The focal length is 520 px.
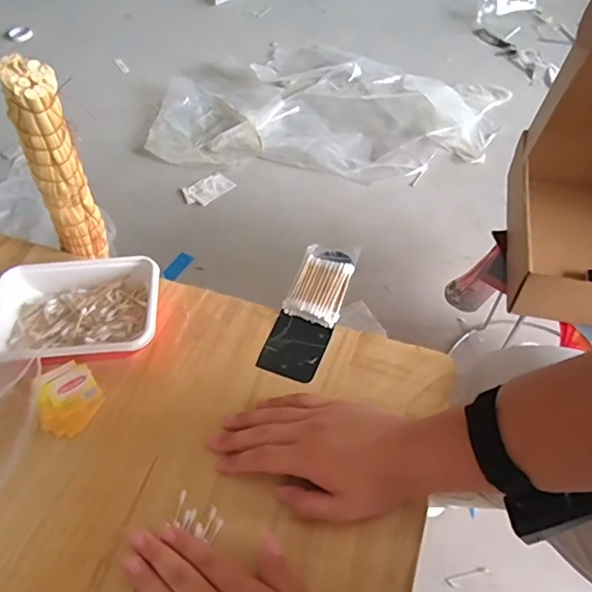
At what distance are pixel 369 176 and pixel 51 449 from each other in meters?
1.082

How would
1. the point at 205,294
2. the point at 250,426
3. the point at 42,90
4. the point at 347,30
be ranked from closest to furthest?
the point at 42,90, the point at 250,426, the point at 205,294, the point at 347,30

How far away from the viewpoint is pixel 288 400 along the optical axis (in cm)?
48.1

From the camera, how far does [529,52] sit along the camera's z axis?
5.087 feet

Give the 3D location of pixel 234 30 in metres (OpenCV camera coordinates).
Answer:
(-0.216, -0.933, 1.837)

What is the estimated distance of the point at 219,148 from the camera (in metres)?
1.445

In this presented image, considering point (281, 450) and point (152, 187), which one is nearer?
point (281, 450)

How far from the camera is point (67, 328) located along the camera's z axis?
52.7cm

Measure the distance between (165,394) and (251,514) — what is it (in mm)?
147

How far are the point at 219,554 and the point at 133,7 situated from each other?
1975mm

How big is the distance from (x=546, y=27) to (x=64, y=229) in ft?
5.250

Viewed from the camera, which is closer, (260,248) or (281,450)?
(281,450)

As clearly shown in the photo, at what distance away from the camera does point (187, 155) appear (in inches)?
54.59

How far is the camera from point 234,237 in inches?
50.98

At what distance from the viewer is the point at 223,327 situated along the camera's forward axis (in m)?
0.557

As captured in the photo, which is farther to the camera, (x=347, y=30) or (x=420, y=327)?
(x=347, y=30)

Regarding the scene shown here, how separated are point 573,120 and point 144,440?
706mm

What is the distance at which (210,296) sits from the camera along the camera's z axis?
57.7 centimetres

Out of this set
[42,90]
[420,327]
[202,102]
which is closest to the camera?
[42,90]

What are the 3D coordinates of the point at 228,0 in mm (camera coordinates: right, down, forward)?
(-238, -1035, 1828)

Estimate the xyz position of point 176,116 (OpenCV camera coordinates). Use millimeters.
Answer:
(-347, -521, 1512)

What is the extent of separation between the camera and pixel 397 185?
52.95 inches

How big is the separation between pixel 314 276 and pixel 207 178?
0.887 m
